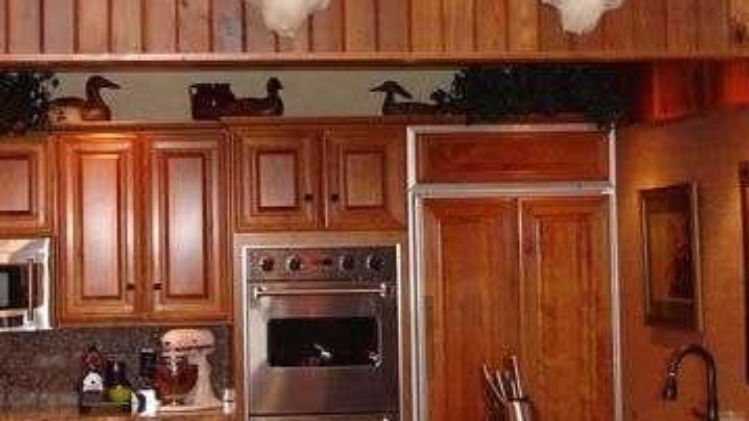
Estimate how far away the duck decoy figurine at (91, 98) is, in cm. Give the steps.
Edges: (46, 114), (112, 108)
True size ≈ 29.5 cm
Size in the image = √((112 - 46)² + (114 - 108)²) = 66 px
Focal length ≈ 1720 px
Distance from the camera = focal length · true size / size in the image = 1720 · 29.5 / 66 = 768.8 cm
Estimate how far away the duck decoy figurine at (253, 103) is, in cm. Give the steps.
Edges: (220, 109), (284, 107)
True size ≈ 29.3 cm
Size in the image = √((284 - 220)² + (109 - 107)²) = 64 px
Distance from the camera = focal length · true size / size in the image = 1720 · 29.3 / 64 = 787.4 cm
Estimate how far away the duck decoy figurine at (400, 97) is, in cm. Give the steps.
Edges: (370, 90), (439, 111)
True size ≈ 33.6 cm
Size in the image = √((439 - 370)² + (111 - 90)²) = 72 px
Distance from the camera = focal length · true size / size in the image = 1720 · 33.6 / 72 = 802.7 cm
